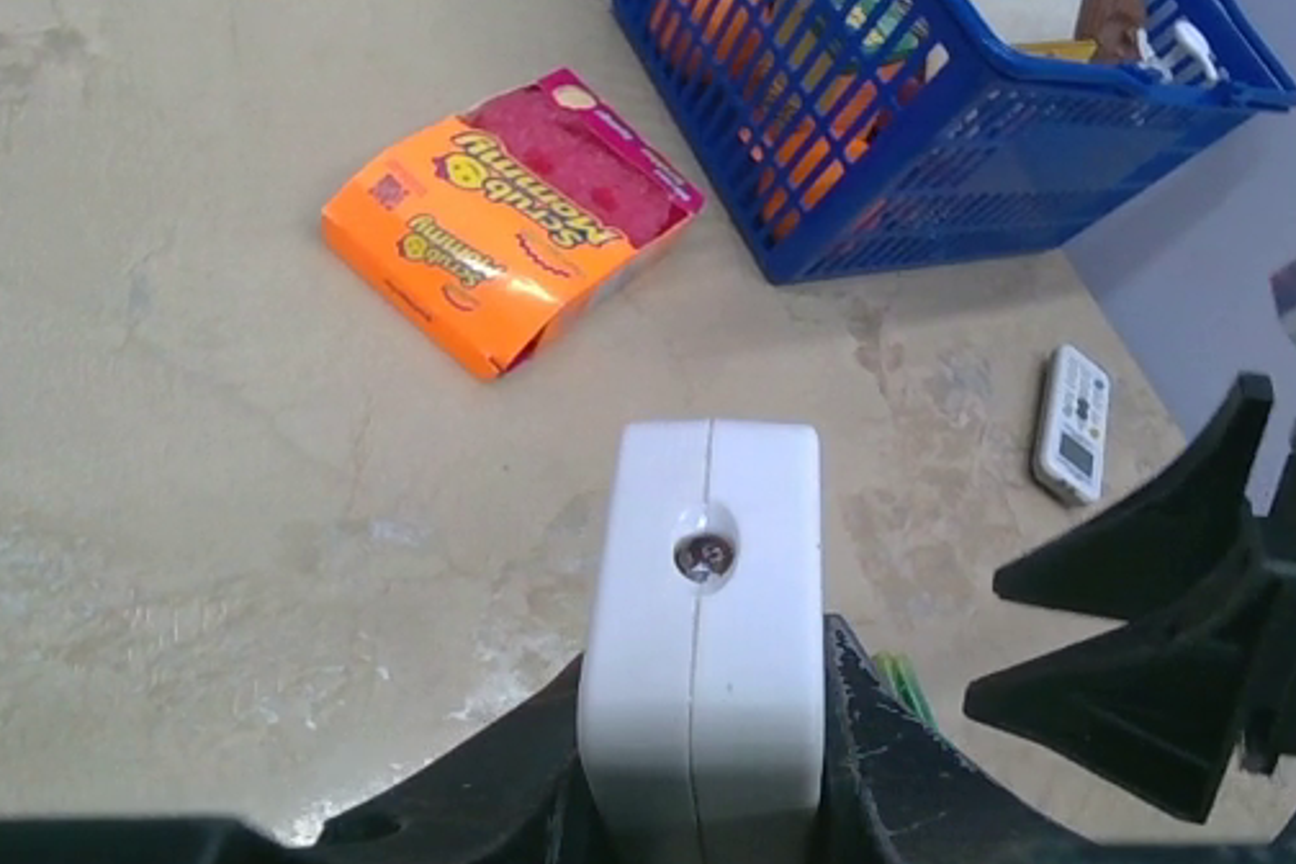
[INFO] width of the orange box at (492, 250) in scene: 10.6 centimeters.
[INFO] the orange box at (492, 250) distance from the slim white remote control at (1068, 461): 38.4 centimeters.
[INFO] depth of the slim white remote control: 64.6 centimeters.
